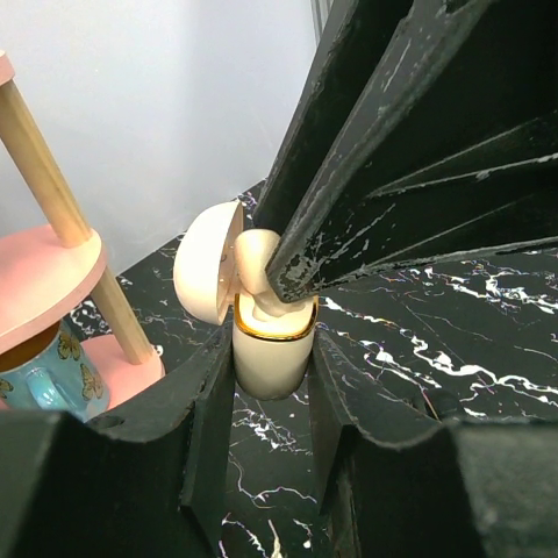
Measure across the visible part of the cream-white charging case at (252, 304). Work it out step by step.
Physical size ≈ 5.3 cm
Edges: (193, 222), (303, 375)
Size in pixels = √((303 − 193)² + (375 − 222)²) = 188 px
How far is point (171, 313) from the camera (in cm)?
63.5
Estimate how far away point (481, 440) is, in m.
0.033
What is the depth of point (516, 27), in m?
0.080
